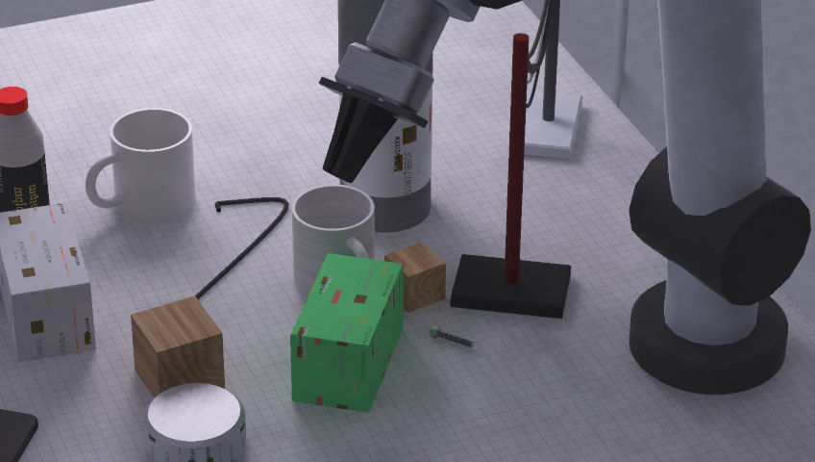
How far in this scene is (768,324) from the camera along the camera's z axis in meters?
2.07

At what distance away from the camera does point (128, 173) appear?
222.6 cm

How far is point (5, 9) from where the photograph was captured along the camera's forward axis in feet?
12.63

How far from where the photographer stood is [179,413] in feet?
6.43

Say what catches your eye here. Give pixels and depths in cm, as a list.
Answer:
- box [347,332]: 199.3 cm
- bottle [20,154]: 215.8 cm

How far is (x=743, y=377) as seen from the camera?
6.668 ft

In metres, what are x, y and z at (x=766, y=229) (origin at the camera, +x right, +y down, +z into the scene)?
(0.300, -0.001, 1.966)

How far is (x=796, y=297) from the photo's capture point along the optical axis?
3.20 m

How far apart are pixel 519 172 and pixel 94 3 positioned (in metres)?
1.91

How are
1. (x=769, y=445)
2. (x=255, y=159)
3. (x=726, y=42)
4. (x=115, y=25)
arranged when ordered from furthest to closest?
(x=115, y=25) > (x=255, y=159) > (x=769, y=445) > (x=726, y=42)

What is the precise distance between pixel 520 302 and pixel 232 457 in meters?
0.33

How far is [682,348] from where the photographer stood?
80.28 inches

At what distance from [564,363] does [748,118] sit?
0.990 ft

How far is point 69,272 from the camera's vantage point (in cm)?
205.9

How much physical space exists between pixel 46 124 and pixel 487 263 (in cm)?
51.4

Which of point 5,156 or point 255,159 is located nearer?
point 5,156

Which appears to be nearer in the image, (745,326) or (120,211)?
(745,326)

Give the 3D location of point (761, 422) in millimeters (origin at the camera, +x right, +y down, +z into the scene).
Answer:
(303, 163, 2013)
